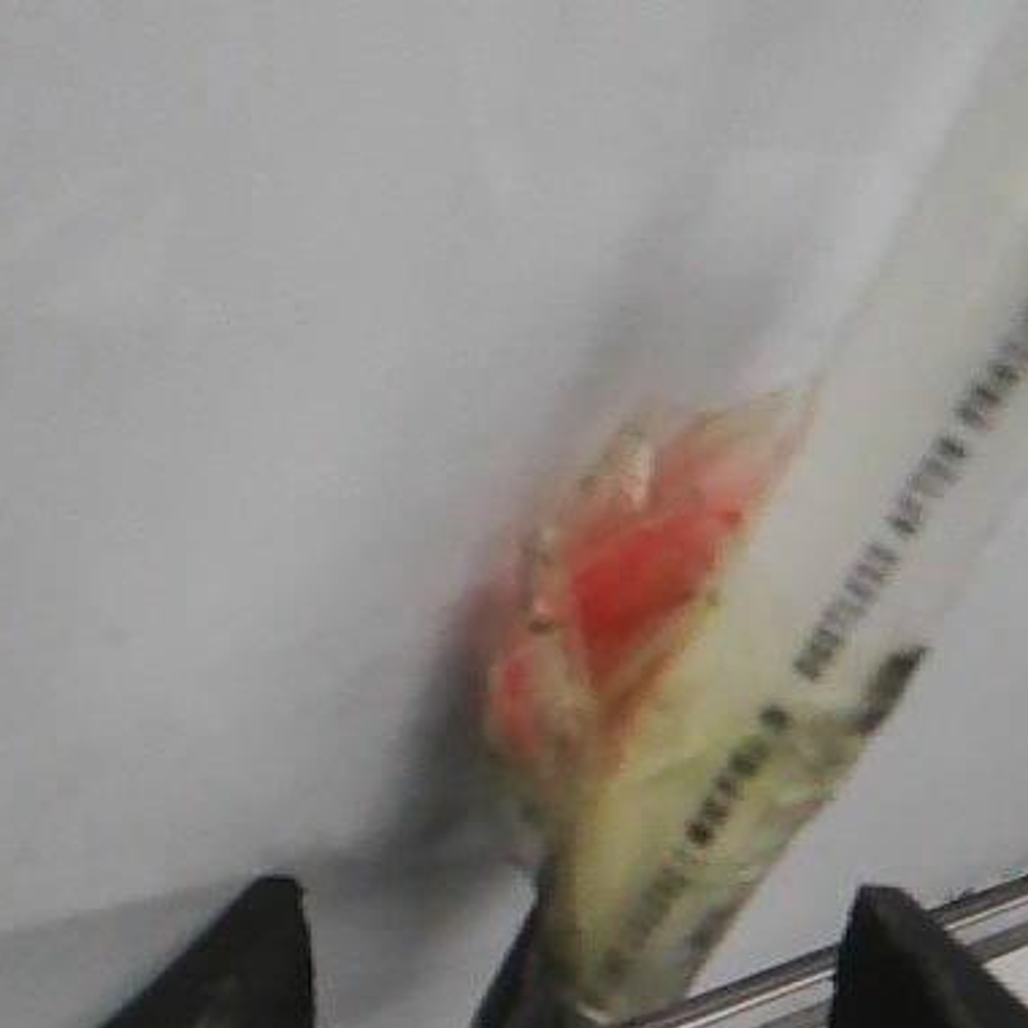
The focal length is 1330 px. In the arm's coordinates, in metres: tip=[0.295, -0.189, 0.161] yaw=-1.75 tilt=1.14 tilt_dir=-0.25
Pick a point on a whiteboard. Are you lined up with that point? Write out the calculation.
Whiteboard: pixel (163, 339)
Going straight down, the gripper lands at: (573, 974)
Error right in the image ≈ -0.035 m
Error up in the image ≈ 0.008 m
Image right, in the arm's axes = (cos(yaw), sin(yaw)) = (cos(-1.75), sin(-1.75)) = (-0.178, -0.984)
Image up, in the arm's axes = (-sin(yaw), cos(yaw)) = (0.984, -0.178)
Move = error right * image right + error up * image up = -0.035 * (-0.178, -0.984) + 0.008 * (0.984, -0.178) = (0.014, 0.033) m
Target = tip + move = (0.295, -0.189) + (0.014, 0.033) = (0.309, -0.156) m
Distance to move = sqrt(0.014^2 + 0.033^2) = 0.036 m
Lined up (within 0.02 m)? 0.036 >= 0.02, so no
